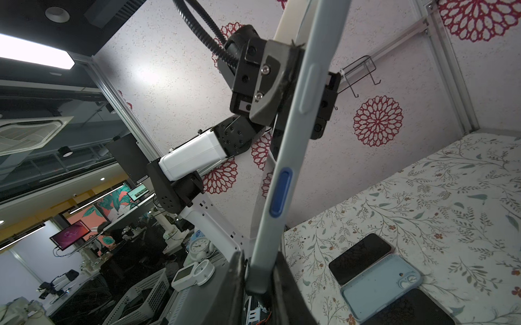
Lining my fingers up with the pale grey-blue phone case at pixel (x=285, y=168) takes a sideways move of 12 millimetres right.
